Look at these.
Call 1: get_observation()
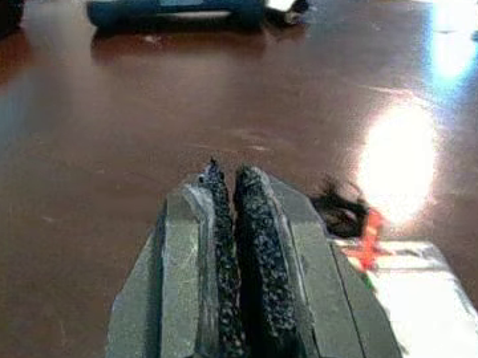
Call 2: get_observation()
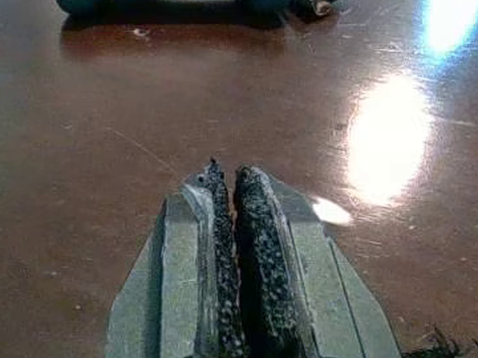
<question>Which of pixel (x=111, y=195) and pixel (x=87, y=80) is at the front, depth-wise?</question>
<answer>Pretty sure it's pixel (x=111, y=195).</answer>
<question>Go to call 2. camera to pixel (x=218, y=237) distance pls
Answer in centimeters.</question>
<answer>Estimated at 8.5 centimeters.</answer>
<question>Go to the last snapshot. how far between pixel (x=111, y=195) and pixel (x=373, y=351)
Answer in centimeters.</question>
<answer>About 20.3 centimeters, straight-line.</answer>
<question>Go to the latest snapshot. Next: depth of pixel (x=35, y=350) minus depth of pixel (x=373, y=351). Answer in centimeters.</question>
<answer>It's 11.7 centimeters farther away.</answer>
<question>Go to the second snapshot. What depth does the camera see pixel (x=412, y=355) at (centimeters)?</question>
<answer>I'd estimate 19.8 centimeters.</answer>
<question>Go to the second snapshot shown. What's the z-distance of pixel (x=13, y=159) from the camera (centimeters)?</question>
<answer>That's 27.6 centimeters.</answer>
